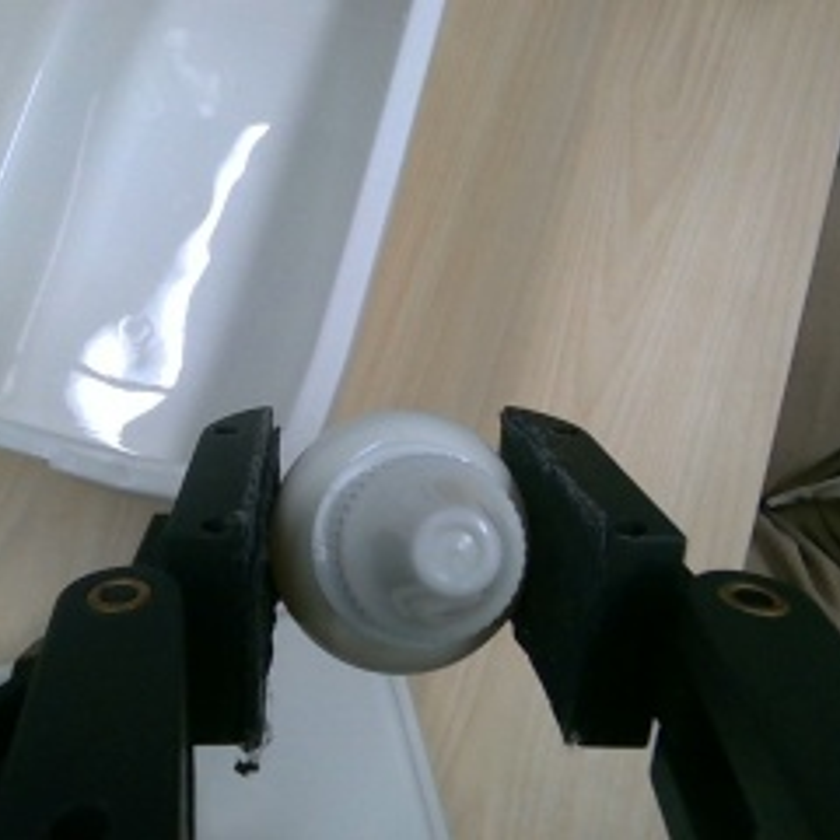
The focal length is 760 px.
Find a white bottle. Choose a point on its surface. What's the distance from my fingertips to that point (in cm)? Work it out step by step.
Where the fingertips would meet: at (386, 471), depth ≈ 11.4 cm
White bottle: at (397, 537), depth ≈ 8.1 cm
Ahead = object depth − fingertip depth = 8.1 − 11.4 = -3.3 cm
Right of the fingertips ≈ -0.2 cm
Down from the fingertips ≈ 0.5 cm
Straight-line distance = √(ahead² + right² + down²) = √((-3.3)² + (-0.2)² + 0.5²) = 3.3 cm
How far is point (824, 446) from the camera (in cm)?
39.7
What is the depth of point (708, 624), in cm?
6.5
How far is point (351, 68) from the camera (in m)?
0.316
